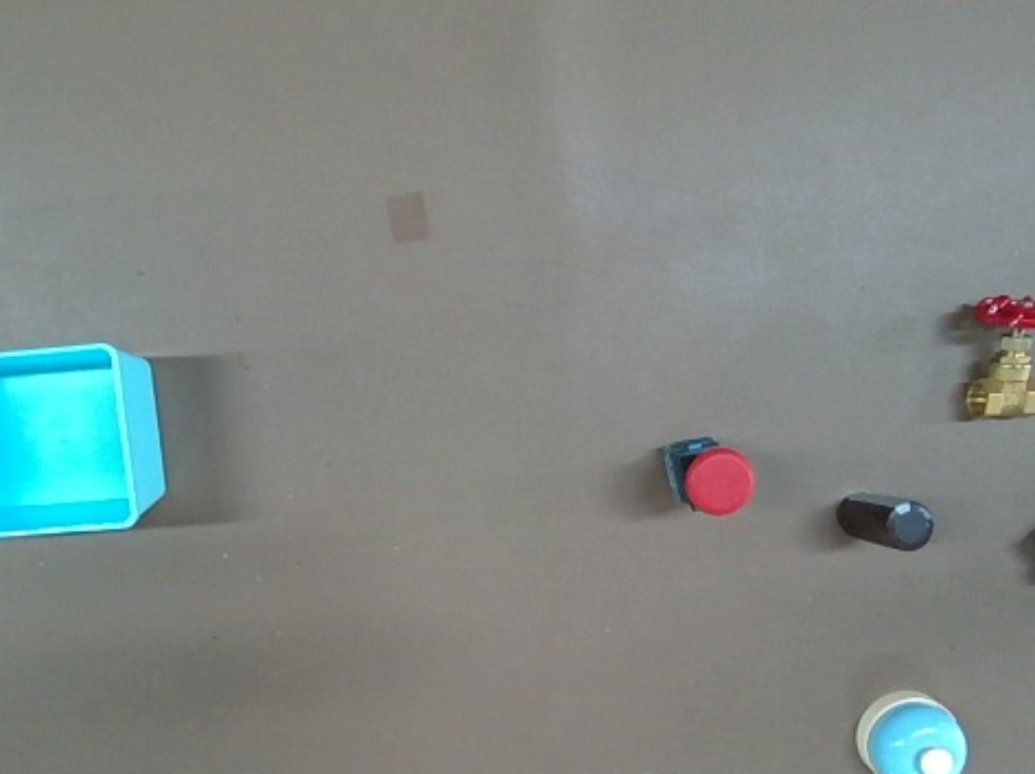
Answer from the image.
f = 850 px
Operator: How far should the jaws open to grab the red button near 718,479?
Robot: The red button near 718,479 measures 3.8 cm across.
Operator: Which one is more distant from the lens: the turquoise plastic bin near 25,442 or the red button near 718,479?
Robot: Between the red button near 718,479 and the turquoise plastic bin near 25,442, the one that lies farther from the camera is the turquoise plastic bin.
